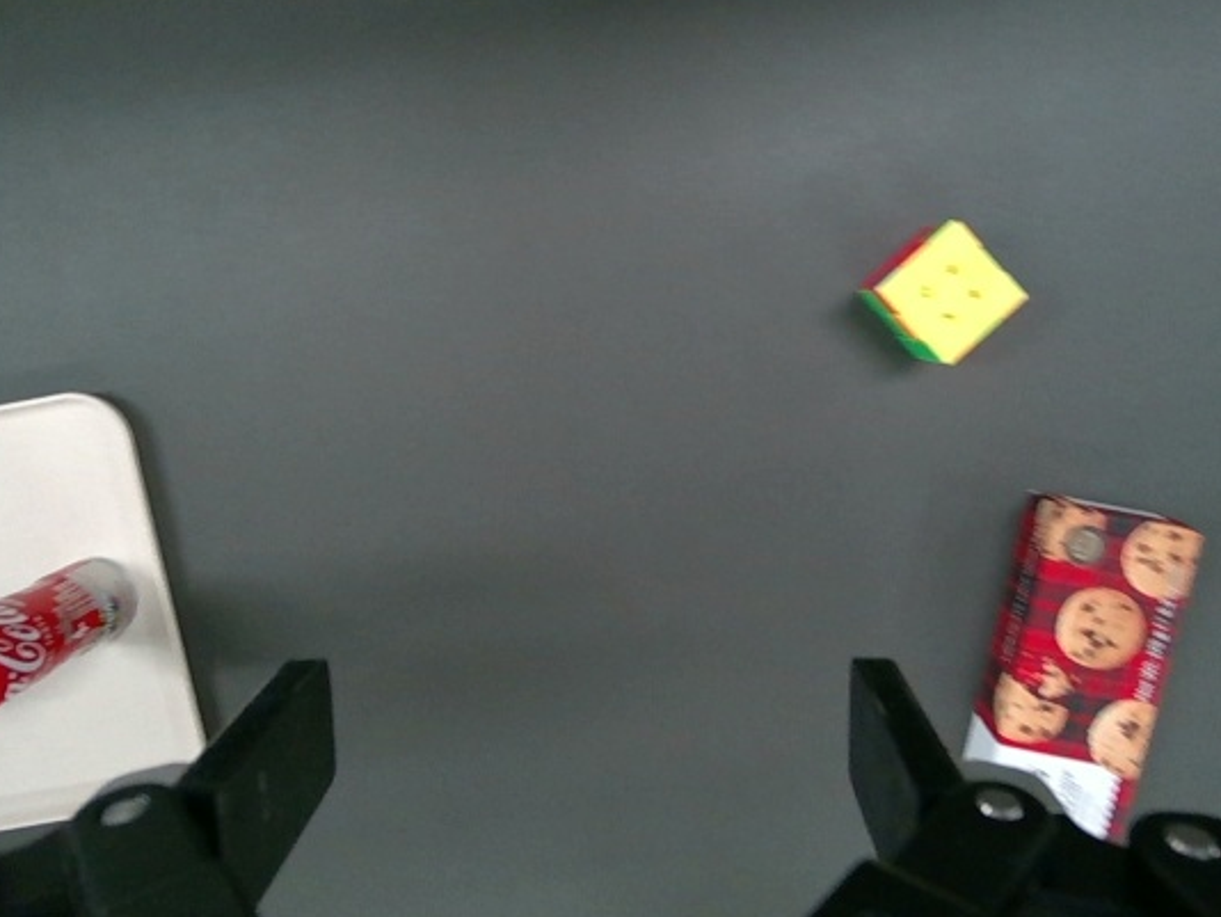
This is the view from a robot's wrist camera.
Q1. Compared with the spot now at the image centre, does the red box at (x=1100, y=584) slip out of the picture later or earlier when the camera turns left?
A1. earlier

Q2. Which of the image's two halves, left or right, should you print if you want the colourful cube at (x=943, y=291) in the print?
A2. right

Q3. Is the red box at (x=1100, y=584) neither left of the centre nor in the exact middle of the photo?
A3. yes

Q4. Is the colourful cube at (x=943, y=291) closest to the left or right edge of the photo?
A4. right

